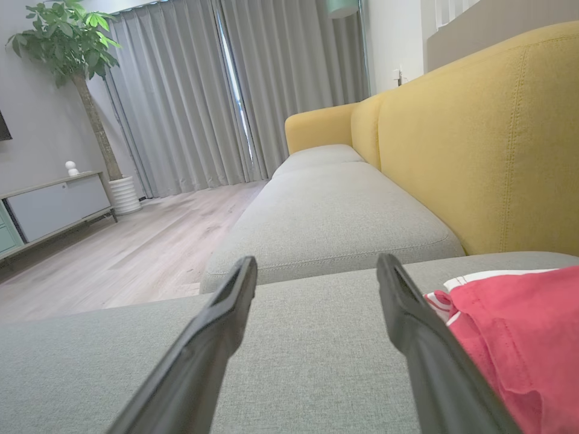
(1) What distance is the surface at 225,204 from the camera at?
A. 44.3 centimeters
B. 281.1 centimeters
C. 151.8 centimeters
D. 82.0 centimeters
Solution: B
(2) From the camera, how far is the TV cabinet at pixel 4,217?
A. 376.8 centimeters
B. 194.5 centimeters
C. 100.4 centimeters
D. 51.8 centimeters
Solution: B
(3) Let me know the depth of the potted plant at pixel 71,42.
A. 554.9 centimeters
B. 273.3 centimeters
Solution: B
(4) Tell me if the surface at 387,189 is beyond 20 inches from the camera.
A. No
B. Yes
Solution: B
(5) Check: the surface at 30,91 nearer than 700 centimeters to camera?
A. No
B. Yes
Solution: B
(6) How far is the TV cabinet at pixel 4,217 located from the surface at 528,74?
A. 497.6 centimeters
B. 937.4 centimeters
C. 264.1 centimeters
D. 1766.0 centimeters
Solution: C
